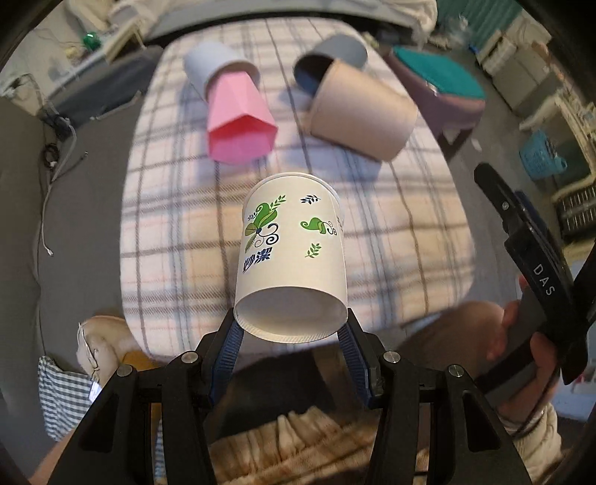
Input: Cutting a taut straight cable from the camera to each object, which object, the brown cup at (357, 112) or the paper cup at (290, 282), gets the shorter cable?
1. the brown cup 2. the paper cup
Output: 2
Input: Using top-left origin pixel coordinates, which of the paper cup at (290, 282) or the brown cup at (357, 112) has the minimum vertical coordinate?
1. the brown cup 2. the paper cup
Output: 1
